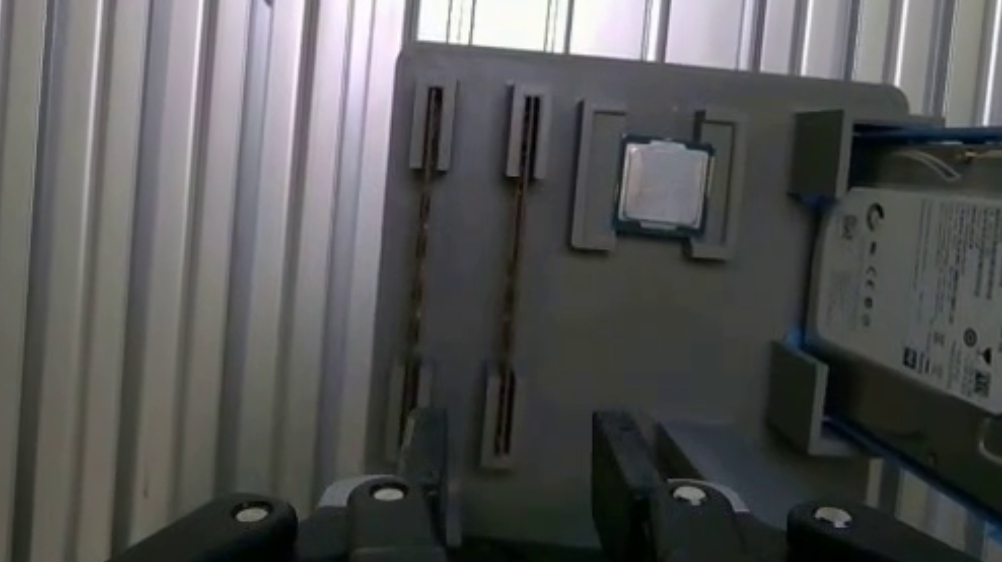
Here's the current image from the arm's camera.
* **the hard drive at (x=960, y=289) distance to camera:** 232 millimeters.
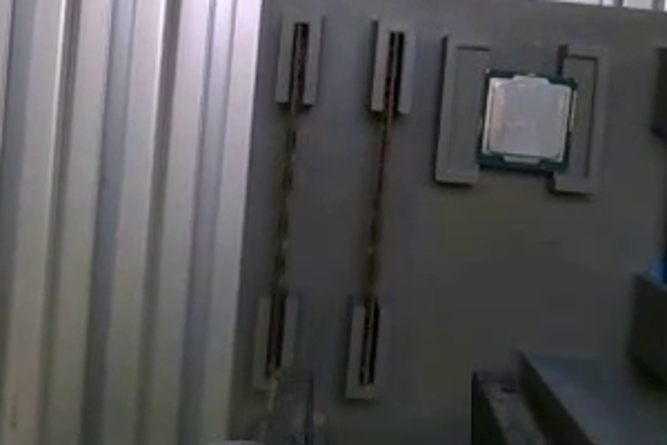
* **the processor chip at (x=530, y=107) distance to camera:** 340 millimeters.
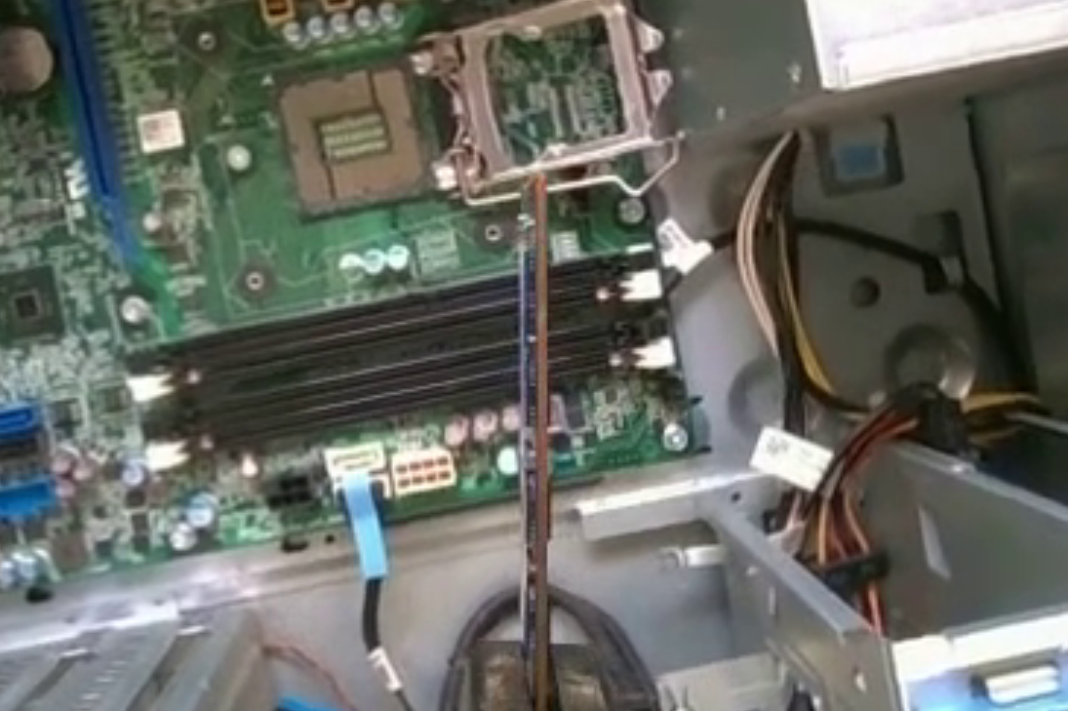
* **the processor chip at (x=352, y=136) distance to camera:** 355 millimeters.
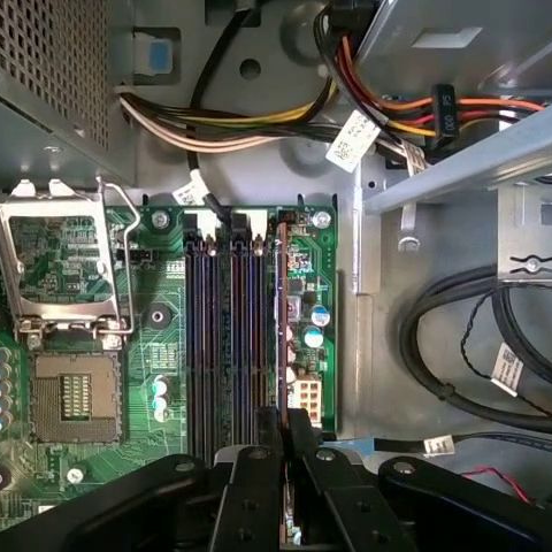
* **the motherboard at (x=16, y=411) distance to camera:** 205 millimeters.
